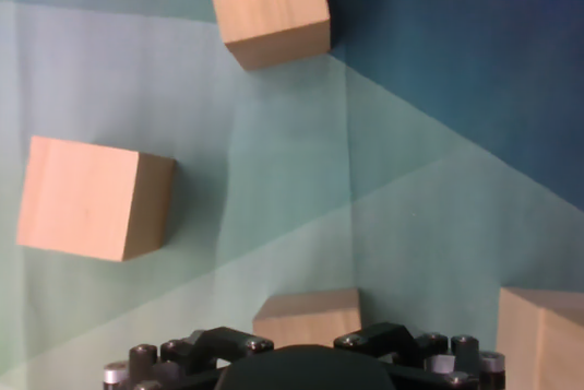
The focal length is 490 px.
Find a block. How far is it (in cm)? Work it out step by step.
Pixel: (96, 189)
Endpoints: (86, 255), (103, 146)
Apparent size = √((103 − 86)² + (255 − 146)²) = 110 px
Physical size ≈ 5.9 cm
Depth = focal length × physical size ÷ apparent size = 490 × 5.9 ÷ 110 = 26.3 cm
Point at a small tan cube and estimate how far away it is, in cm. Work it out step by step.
Pixel: (302, 318)
Endpoints: (253, 326), (359, 316)
Apparent size = √((359 − 253)² + (326 − 316)²) = 106 px
Physical size ≈ 5.7 cm
Depth = focal length × physical size ÷ apparent size = 490 × 5.7 ÷ 106 = 26.3 cm
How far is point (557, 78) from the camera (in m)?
0.312
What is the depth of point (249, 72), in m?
0.319
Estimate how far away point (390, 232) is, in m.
0.316
